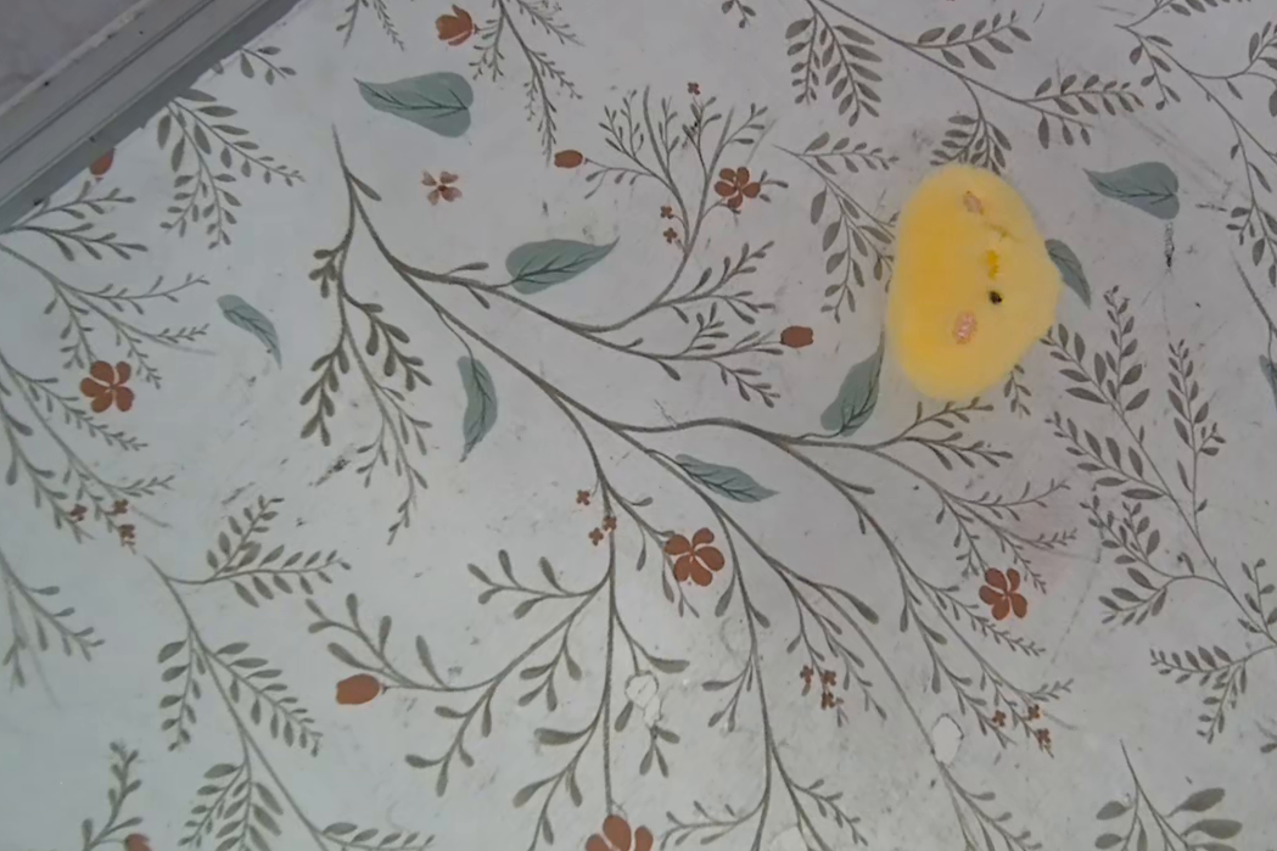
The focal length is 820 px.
Do you know how wide the yellow toy is?
Answer:
0.046 m
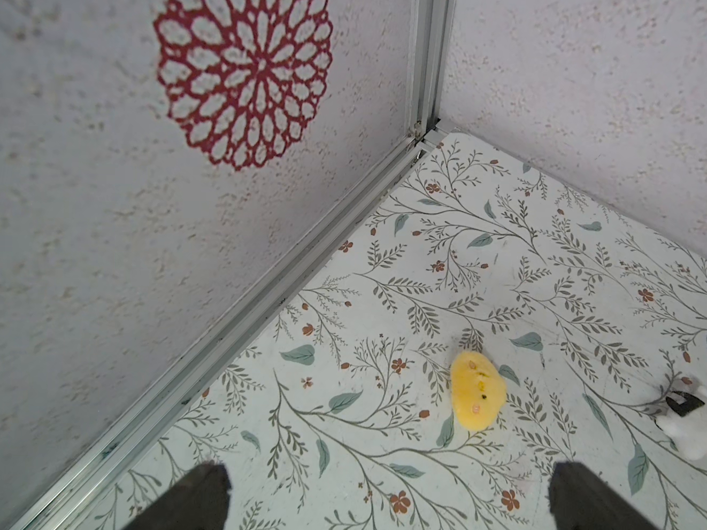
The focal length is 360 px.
Do you know how wide the small yellow toy located at column 478, row 385 is?
Answer:
0.047 m
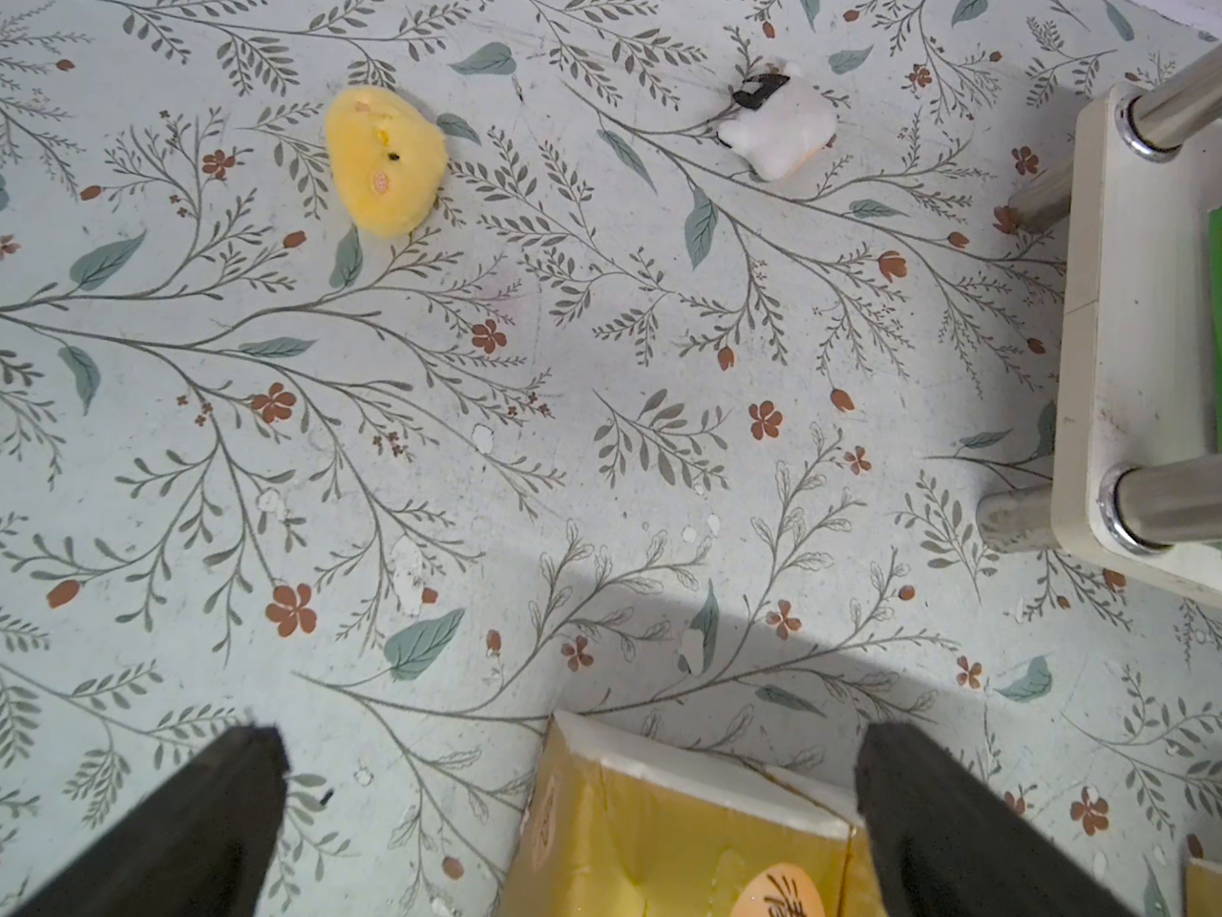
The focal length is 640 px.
Do you know how wide the small white toy located at column 781, row 124 is?
Answer:
0.045 m
